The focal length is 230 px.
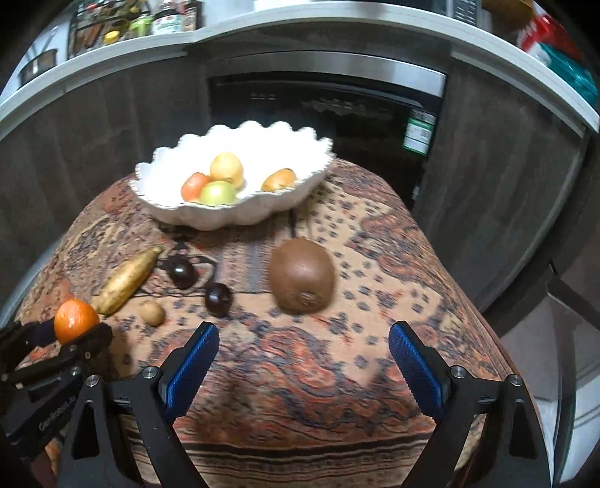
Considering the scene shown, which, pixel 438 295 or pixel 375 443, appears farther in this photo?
pixel 438 295

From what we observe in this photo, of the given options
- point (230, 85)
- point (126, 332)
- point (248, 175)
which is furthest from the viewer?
point (230, 85)

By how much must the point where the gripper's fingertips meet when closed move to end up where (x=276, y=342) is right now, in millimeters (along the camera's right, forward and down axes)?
(-22, 44, 30)

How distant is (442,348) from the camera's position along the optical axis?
0.540ft

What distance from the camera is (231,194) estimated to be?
25.1cm

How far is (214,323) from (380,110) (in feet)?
1.470

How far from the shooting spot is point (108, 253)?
0.753 feet

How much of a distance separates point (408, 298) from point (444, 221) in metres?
0.342

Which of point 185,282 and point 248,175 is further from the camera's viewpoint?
point 248,175

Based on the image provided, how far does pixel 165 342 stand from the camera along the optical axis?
16.3 centimetres

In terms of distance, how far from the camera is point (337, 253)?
24.6 centimetres

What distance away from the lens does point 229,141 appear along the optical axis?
373 millimetres

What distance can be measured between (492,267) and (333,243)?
46.9 centimetres

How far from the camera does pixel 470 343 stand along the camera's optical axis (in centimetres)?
16.8

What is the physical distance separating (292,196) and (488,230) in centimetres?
44.6

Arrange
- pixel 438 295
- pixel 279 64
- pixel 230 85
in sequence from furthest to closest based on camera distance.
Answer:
pixel 230 85 → pixel 279 64 → pixel 438 295

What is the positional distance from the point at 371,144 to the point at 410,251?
0.941 feet

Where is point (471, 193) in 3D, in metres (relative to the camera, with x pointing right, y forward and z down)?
(0.344, 0.367, -0.132)

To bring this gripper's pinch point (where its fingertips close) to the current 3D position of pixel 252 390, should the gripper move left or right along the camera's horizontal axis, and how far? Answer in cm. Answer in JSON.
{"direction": "left", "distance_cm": 3.7}

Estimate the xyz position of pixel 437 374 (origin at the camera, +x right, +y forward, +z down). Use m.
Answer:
(0.048, 0.066, 0.042)

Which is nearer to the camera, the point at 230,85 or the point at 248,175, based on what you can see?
the point at 248,175

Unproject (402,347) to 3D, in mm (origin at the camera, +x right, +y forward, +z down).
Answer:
(45, 93, 41)

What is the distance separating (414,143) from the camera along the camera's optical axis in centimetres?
37.2

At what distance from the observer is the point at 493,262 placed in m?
0.419

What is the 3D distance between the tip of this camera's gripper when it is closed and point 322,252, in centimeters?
7.0

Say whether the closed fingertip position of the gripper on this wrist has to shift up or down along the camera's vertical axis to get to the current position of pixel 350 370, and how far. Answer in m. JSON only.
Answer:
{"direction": "down", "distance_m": 0.048}

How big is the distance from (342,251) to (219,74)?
596 millimetres
